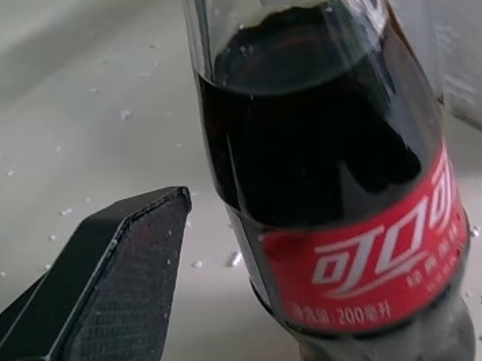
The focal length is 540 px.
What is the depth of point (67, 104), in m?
0.36
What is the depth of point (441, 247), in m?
0.12
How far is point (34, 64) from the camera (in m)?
0.42
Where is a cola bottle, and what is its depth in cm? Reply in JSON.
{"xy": [322, 120], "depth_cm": 10.0}
